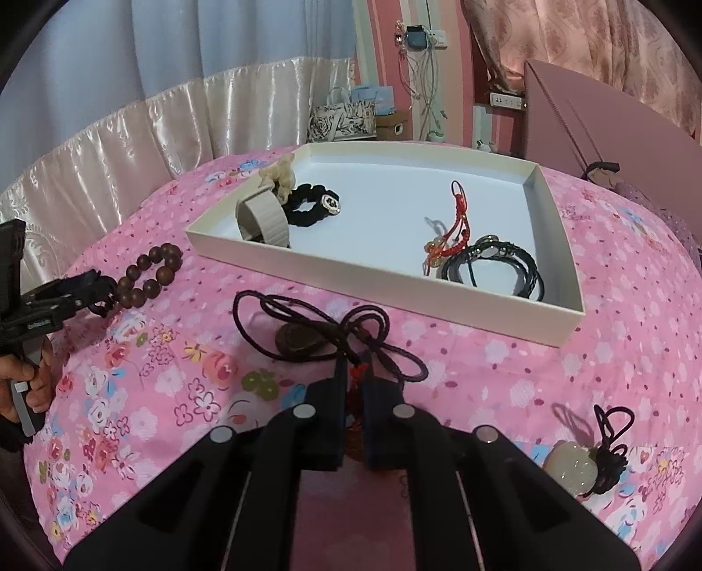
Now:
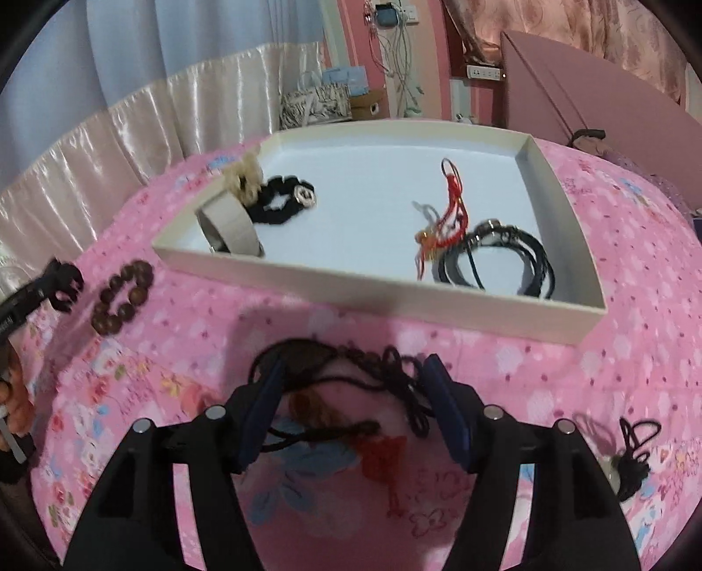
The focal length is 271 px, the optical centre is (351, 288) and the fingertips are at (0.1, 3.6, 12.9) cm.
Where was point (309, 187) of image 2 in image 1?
[335, 197]
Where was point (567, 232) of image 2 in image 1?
[559, 251]
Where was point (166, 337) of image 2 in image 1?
[192, 312]
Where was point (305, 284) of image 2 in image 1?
[326, 276]
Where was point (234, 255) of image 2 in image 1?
[267, 244]
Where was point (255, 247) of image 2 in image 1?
[286, 240]
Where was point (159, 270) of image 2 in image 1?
[188, 255]
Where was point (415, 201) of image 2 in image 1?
[427, 217]
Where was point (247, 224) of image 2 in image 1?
[282, 218]
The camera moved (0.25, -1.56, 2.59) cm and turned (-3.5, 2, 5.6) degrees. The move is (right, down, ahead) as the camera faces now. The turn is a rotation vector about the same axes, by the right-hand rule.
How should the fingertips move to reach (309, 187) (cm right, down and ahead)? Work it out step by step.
Match in image 1: (335, 197)
Lens distortion: small
With the camera's turn undone = (335, 197) rotated by (3.5, -2, -5.6) degrees = (315, 180)
Parallax in y = 180 - 187 = -7 px, too small to triangulate
Estimated depth ≈ 23.5 cm
Right of the camera ≈ -3.9 cm
Down from the camera ≈ -9.2 cm
From the fingertips = (right, down, depth) - fingertips = (-3.9, -9.2, 23.5) - (0.1, 3.6, 12.9) = (-4.0, -12.8, 10.6) cm
Would closing now pinch that exact spot? no
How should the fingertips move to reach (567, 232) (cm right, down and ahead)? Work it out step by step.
Match in image 1: (559, 251)
Lens distortion: too large to triangulate
Estimated depth ≈ 13.7 cm
Right of the camera ≈ 14.5 cm
Down from the camera ≈ -3.8 cm
From the fingertips = (right, down, depth) - fingertips = (14.5, -3.8, 13.7) - (0.1, 3.6, 12.9) = (14.4, -7.4, 0.8) cm
Would closing now pinch that exact spot? no
